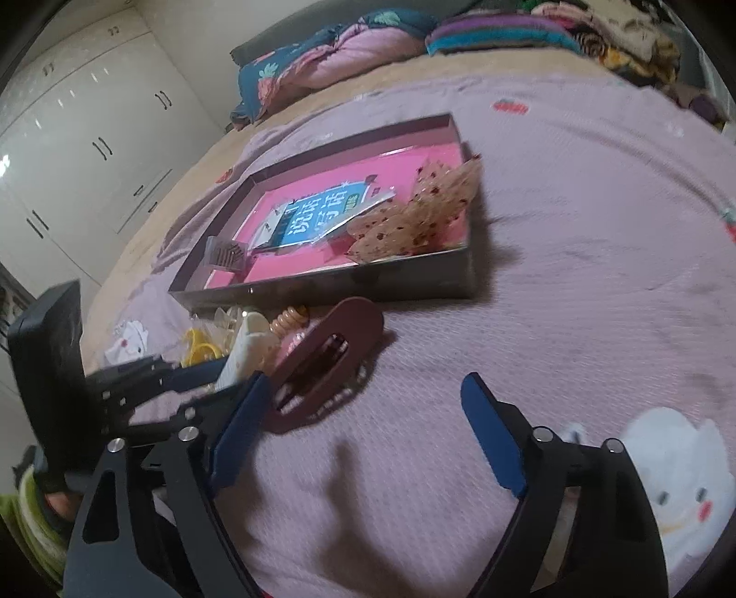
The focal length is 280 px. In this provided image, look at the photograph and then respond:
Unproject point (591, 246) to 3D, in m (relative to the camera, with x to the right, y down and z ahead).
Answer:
(0.149, -0.037, 0.140)

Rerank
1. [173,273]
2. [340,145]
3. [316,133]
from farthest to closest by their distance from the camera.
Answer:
[316,133] > [173,273] > [340,145]

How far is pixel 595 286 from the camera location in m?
0.127

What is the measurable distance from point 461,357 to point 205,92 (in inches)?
123.98

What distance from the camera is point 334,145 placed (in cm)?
32.1

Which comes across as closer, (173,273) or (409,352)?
(409,352)

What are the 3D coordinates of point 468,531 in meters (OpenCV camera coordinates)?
(0.046, 0.104, 0.090)

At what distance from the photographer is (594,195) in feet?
0.522

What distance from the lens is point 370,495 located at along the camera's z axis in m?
0.118

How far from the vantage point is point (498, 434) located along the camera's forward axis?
0.250ft

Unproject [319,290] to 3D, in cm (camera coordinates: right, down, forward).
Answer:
(-3.1, -0.8, 18.6)

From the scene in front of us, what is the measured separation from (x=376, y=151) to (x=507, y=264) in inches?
9.20

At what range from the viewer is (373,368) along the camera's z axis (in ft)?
0.529

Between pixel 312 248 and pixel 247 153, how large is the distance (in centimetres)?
45.8

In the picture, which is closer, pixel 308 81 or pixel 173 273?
pixel 173 273

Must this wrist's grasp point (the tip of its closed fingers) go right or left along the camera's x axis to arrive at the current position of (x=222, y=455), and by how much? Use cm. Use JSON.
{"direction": "left", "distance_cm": 4.4}

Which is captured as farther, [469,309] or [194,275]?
[194,275]

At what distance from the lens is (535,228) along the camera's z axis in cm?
16.8

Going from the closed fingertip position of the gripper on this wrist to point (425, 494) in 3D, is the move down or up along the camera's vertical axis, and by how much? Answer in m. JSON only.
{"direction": "down", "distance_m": 0.055}

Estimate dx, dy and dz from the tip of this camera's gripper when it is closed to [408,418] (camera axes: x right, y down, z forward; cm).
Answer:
(2.1, 2.4, 0.7)

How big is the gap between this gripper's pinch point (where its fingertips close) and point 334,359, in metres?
0.037

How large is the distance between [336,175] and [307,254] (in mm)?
140

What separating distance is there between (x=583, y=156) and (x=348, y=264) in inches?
10.01

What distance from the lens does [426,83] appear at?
0.461 metres

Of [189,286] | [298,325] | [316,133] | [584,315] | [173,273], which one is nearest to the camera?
[584,315]

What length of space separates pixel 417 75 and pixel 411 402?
822mm

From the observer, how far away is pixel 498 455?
0.074 metres
